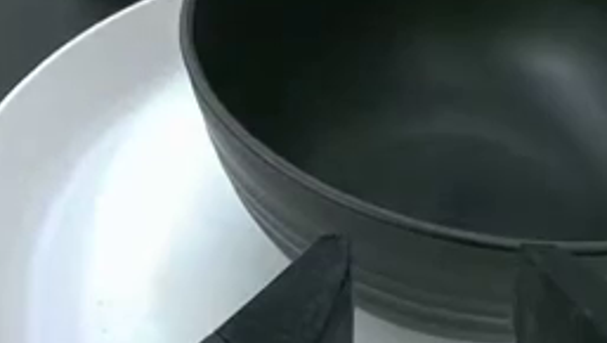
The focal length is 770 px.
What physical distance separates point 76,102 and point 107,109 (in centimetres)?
1.0

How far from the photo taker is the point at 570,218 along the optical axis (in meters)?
0.219

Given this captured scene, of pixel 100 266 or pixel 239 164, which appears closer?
pixel 239 164

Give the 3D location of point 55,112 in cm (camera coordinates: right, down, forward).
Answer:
(-7.9, -1.9, 25.3)

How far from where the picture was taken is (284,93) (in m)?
0.216

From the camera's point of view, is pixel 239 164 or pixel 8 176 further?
pixel 8 176

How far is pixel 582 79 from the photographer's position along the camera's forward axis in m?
0.234

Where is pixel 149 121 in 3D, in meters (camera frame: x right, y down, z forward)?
(-0.052, -0.017, 0.267)

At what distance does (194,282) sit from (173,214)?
27 mm

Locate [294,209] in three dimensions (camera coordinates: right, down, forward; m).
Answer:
(-0.001, 0.007, 0.145)

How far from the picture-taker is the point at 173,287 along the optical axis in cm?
22.3

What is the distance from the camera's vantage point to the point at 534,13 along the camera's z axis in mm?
238

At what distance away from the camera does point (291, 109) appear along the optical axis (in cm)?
21.9

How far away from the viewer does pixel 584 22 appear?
0.232m

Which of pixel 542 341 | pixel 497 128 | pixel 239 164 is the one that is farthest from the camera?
pixel 497 128

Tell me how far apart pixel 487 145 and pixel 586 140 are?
0.031 meters

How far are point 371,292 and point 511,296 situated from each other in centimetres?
2.8

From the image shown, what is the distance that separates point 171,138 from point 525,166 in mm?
118

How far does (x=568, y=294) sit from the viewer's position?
3.24 inches

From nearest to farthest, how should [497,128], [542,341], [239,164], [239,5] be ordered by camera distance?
[542,341]
[239,164]
[239,5]
[497,128]

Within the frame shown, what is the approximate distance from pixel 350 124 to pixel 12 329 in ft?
0.352

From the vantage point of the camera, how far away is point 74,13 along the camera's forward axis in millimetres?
339
